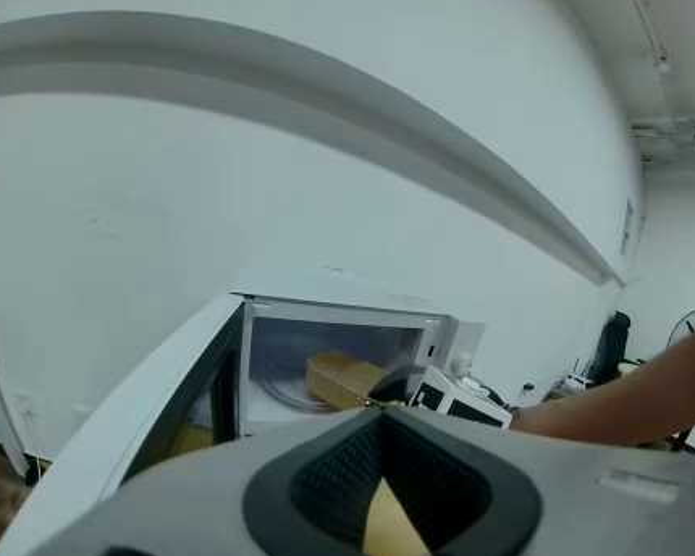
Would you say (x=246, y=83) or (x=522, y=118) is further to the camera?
(x=522, y=118)

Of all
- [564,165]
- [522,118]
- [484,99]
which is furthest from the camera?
[564,165]

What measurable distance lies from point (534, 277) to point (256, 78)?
150.4 cm

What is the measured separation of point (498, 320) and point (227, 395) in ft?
3.97

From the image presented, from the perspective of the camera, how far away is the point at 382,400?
12.14 inches

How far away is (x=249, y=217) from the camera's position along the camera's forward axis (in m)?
0.64

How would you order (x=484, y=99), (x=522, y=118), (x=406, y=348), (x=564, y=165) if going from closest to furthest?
(x=406, y=348) → (x=484, y=99) → (x=522, y=118) → (x=564, y=165)

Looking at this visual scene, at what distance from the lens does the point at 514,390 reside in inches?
51.13

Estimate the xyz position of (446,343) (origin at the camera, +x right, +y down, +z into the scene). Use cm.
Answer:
(17.8, 11.8, 40.5)

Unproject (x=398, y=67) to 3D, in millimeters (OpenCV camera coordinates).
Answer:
(121, -569, 533)

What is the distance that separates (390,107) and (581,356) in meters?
2.77

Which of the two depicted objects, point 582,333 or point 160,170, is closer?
point 160,170

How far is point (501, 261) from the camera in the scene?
3.273 ft

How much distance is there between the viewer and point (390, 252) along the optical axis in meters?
0.80

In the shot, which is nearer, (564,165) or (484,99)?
(484,99)

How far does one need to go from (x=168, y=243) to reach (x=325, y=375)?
53.8 centimetres

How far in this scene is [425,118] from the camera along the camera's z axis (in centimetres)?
63.9

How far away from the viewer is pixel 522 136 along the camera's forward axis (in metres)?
0.73

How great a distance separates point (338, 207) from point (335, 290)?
35.4cm

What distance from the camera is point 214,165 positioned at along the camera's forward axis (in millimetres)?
586

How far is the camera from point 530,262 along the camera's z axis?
108.8 centimetres

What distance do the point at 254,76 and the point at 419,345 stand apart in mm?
810

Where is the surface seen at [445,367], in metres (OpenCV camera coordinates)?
(0.177, 0.164, 0.404)
